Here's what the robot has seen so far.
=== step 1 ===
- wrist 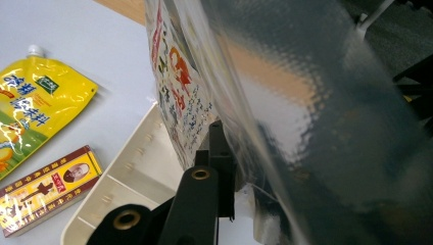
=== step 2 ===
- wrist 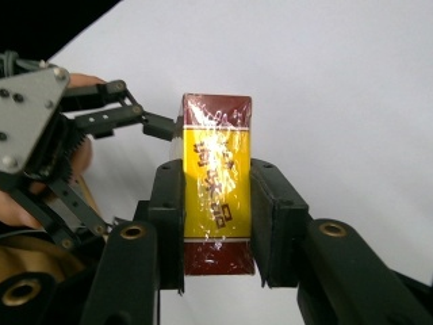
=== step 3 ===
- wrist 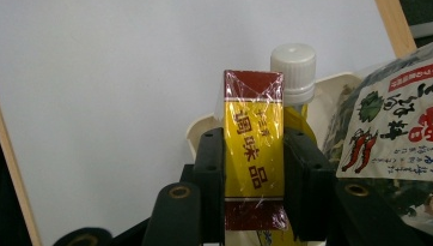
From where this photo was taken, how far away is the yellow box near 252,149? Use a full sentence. From where the picture was taken, the yellow box near 252,149 is about 10.0 centimeters away.
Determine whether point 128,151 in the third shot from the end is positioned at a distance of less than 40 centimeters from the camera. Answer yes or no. yes
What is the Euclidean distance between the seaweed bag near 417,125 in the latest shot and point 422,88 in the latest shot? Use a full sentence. The direct distance between the seaweed bag near 417,125 in the latest shot and point 422,88 in the latest shot works out to 3.3 centimeters.
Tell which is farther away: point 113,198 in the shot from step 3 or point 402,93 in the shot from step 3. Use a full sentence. Depth comparison of point 113,198 in the shot from step 3 and point 402,93 in the shot from step 3: the farther is point 113,198 in the shot from step 3.
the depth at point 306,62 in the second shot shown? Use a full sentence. The distance from the camera to point 306,62 in the second shot shown is 32.1 centimeters.
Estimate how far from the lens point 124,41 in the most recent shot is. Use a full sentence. Point 124,41 in the most recent shot sits 30.5 centimeters from the camera.
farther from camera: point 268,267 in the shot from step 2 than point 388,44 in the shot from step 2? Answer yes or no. no
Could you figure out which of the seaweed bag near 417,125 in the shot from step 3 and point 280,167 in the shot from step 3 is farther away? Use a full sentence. Given the seaweed bag near 417,125 in the shot from step 3 and point 280,167 in the shot from step 3, the farther one from the lens is the seaweed bag near 417,125 in the shot from step 3.
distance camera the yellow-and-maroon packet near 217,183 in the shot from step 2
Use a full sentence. The camera is separated from the yellow-and-maroon packet near 217,183 in the shot from step 2 by 10.1 centimeters.
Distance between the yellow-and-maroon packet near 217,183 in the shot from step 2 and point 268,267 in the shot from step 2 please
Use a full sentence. Going straight from the yellow-and-maroon packet near 217,183 in the shot from step 2 to point 268,267 in the shot from step 2 covers 3.2 centimeters.
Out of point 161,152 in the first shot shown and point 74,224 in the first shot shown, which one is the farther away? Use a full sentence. Between point 161,152 in the first shot shown and point 74,224 in the first shot shown, the more distant from the lens is point 161,152 in the first shot shown.
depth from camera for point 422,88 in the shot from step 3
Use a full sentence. The estimated depth of point 422,88 in the shot from step 3 from the camera is 19.6 centimeters.
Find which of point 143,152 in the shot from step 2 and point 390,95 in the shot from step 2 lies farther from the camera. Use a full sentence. Of point 143,152 in the shot from step 2 and point 390,95 in the shot from step 2, the camera is farther from point 143,152 in the shot from step 2.
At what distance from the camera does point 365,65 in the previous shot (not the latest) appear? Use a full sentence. Point 365,65 in the previous shot (not the latest) is at a depth of 30.2 centimeters.
